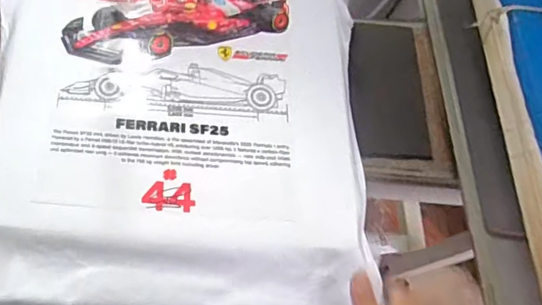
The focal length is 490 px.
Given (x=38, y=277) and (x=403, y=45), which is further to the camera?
(x=403, y=45)

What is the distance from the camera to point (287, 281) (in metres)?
0.53

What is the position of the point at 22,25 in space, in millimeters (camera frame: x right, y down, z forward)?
(-312, -161, 565)

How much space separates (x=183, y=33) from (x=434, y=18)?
368 millimetres

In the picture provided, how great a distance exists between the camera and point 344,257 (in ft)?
1.82

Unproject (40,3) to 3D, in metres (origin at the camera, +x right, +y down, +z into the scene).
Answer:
(-0.297, -0.194, 0.584)

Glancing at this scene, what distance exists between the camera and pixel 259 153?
578 millimetres

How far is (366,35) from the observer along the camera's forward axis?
81.7 cm

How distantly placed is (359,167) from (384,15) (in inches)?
33.26

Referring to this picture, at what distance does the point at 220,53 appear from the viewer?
62.1 cm

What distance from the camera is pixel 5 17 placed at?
576mm

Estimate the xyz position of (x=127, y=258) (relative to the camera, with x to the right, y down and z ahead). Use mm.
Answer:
(-151, 112, 500)

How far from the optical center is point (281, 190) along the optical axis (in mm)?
567

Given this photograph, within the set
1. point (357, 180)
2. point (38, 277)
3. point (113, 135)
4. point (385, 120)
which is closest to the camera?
point (38, 277)

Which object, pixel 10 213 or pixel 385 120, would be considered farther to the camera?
pixel 385 120

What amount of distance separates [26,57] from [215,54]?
0.23 meters

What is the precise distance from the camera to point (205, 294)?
50.8 centimetres

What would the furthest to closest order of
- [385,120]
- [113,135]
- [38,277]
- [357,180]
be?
[385,120] → [357,180] → [113,135] → [38,277]

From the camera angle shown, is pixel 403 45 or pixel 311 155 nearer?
pixel 311 155

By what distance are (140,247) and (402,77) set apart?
496 mm

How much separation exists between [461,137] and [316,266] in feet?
0.89

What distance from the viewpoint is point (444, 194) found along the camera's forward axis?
694 millimetres

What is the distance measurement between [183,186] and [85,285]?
0.484ft
